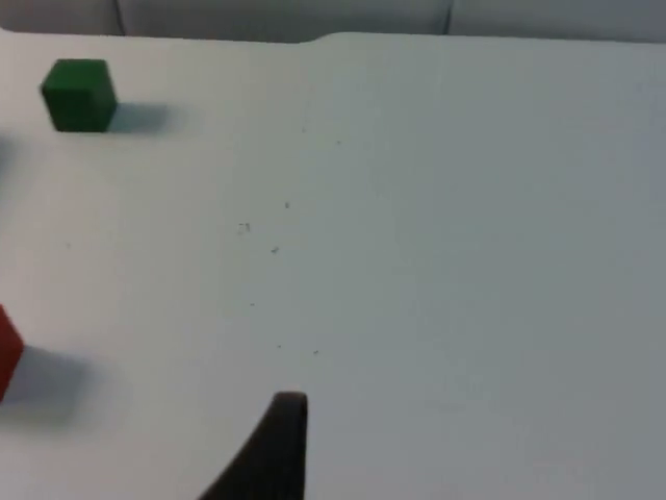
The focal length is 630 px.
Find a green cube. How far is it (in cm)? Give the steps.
Position in the image: (77, 94)
Opposite edges: (43, 95), (116, 95)
Apparent size = 116 - 43 = 73 px
Real size ≈ 6.9 cm
Distance = focal length * real size / apparent size = 630 * 6.9 / 73 = 59.5 cm
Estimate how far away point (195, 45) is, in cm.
74.5
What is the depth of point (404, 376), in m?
0.451
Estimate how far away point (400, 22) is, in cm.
79.9
